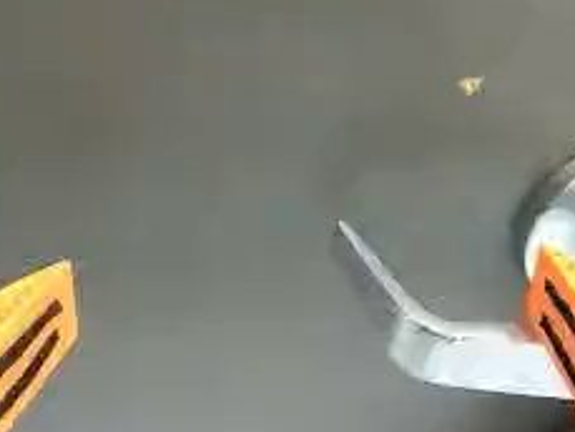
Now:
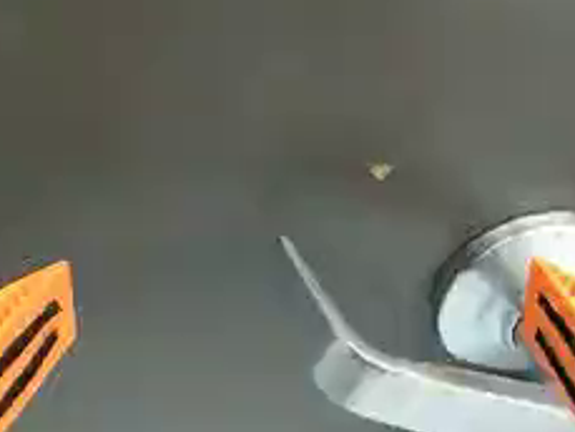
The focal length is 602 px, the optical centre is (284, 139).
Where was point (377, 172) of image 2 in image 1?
[467, 84]
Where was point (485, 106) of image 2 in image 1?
out of view
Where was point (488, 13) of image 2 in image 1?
out of view
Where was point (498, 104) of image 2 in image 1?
out of view
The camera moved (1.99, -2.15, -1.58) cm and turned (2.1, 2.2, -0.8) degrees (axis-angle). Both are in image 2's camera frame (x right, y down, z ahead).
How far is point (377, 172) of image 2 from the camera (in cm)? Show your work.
In image 1: (467, 84)
Lens distortion: small
Corrected for the turn = (467, 84) rotated by (-2.1, -2.2, 0.8) degrees = (442, 109)
Shift in x = 442 - 377 = 65 px
Pixels from centre = 442 - 284 = 158 px
Depth = (focal length * move right - pixels from centre * move ahead) / shift = (602 * 1.99 - 158 * (-1.58)) / 65 = (1197.98 - (-249.64)) / 65 = 1447.62 / 65 = 22.3 cm
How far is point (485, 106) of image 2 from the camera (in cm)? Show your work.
In image 1: out of view, so can't triangulate
Depth by eye ≈ 21.1 cm
